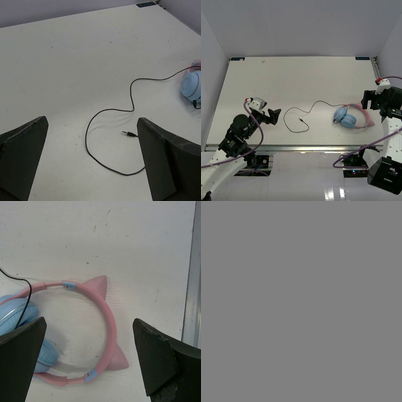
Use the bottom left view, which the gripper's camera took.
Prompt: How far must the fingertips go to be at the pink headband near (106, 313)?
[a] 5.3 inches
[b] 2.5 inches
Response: [a] 5.3 inches

